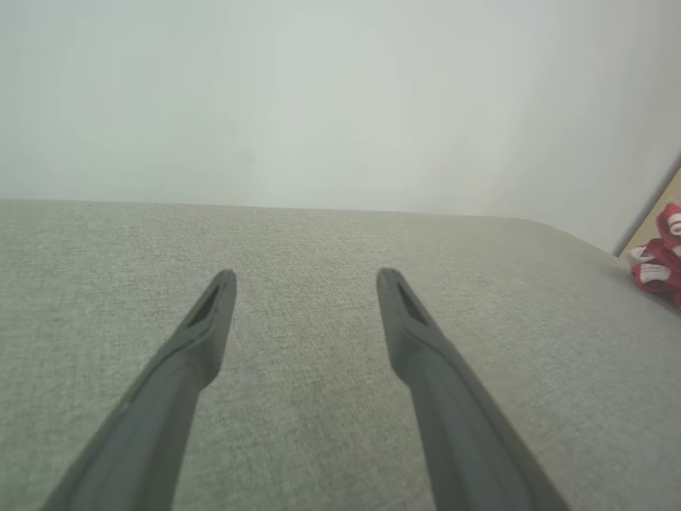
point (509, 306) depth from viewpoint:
236 millimetres
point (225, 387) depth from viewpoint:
115 millimetres
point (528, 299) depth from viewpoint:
255 millimetres
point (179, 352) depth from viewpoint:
73 millimetres
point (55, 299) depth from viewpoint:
125 millimetres
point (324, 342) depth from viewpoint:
151 millimetres
